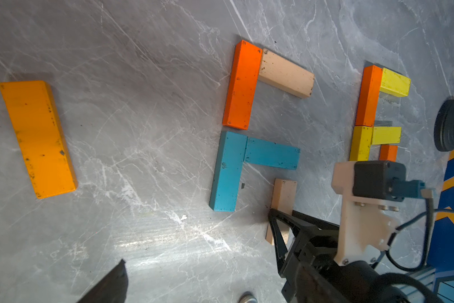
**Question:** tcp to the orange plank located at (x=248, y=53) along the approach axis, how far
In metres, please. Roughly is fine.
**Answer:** 0.18

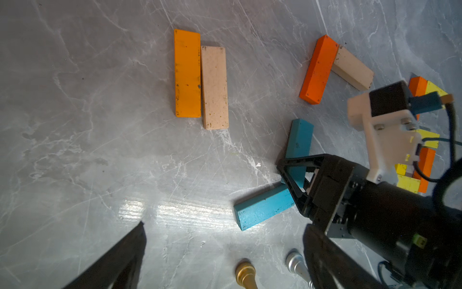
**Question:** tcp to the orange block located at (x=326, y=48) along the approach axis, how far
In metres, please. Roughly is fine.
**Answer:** 0.20

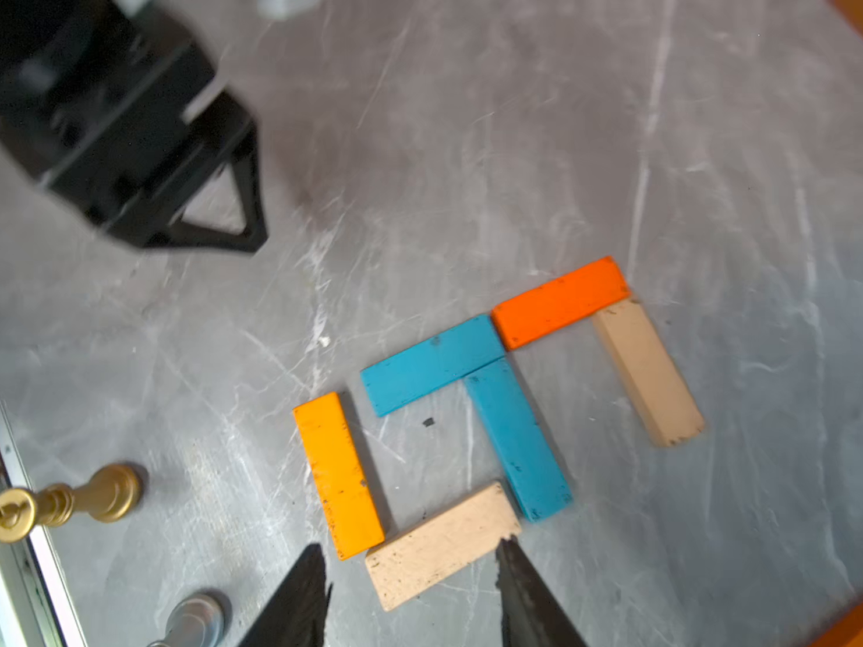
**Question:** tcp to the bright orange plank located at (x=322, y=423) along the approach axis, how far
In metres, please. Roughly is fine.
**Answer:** 0.13

